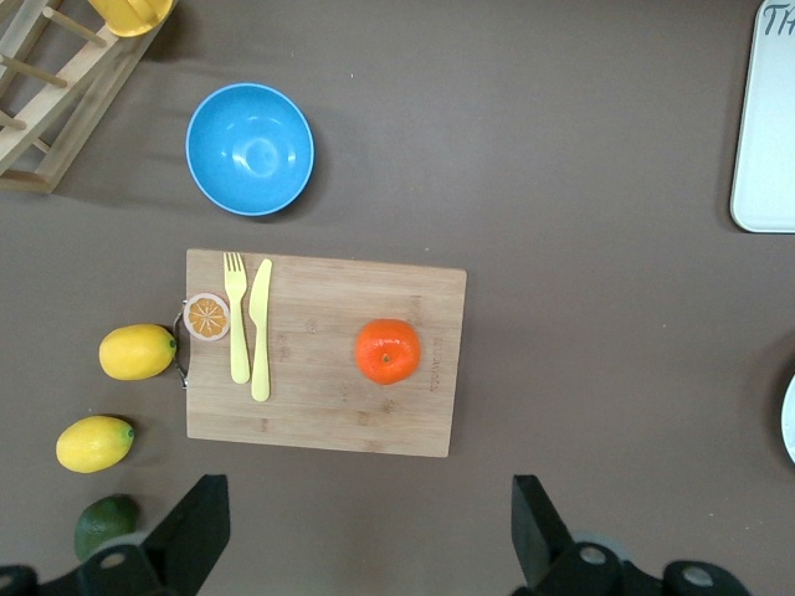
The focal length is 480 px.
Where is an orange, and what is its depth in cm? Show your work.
Pixel: (388, 342)
Edge pixels: (355, 352), (420, 352)
Apparent span = 420 - 355 = 65 px
Real span ≈ 7.1 cm
Depth = focal length * real span / apparent span = 480 * 7.1 / 65 = 52.4 cm
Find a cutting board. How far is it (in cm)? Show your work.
Pixel: (324, 404)
Edge pixels: (190, 343), (458, 364)
Apparent span = sqrt((458 - 190)^2 + (364 - 343)^2) = 269 px
Real span ≈ 32.4 cm
Depth = focal length * real span / apparent span = 480 * 32.4 / 269 = 57.8 cm
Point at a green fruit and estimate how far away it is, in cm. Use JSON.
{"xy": [108, 518], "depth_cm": 58.0}
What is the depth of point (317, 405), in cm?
59.2
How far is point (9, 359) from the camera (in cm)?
59.5
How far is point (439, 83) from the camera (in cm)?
54.3
